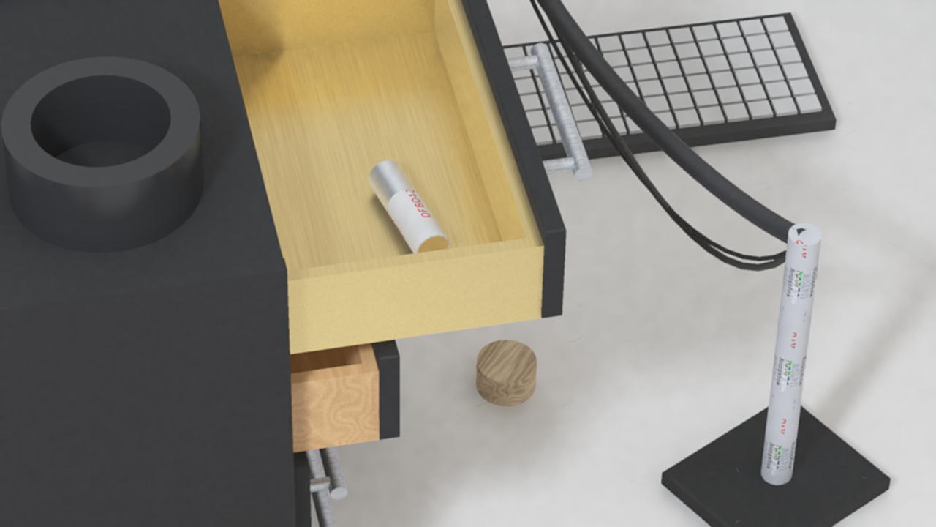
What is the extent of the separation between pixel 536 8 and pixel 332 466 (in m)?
0.353

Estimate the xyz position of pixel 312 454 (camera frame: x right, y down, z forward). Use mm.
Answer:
(-103, 126, 2123)

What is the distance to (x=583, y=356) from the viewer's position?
2264mm

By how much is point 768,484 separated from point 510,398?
0.192m

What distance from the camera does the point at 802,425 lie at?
219.8 cm

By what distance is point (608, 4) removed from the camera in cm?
254.8

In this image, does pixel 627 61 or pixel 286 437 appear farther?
pixel 627 61

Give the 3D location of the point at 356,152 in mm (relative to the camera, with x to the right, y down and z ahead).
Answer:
(-66, -66, 1913)

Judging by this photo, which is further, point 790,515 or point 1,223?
point 790,515

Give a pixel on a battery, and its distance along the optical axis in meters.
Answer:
(406,208), 1.849 meters

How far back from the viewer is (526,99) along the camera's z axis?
7.998ft

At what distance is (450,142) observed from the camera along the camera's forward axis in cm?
192.1

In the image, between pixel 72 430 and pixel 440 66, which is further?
pixel 440 66

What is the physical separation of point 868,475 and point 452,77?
0.434 meters

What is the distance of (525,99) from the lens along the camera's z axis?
7.996ft

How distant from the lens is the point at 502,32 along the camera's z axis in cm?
252.1

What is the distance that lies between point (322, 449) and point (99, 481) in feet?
0.788

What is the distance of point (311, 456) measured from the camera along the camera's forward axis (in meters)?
2.122
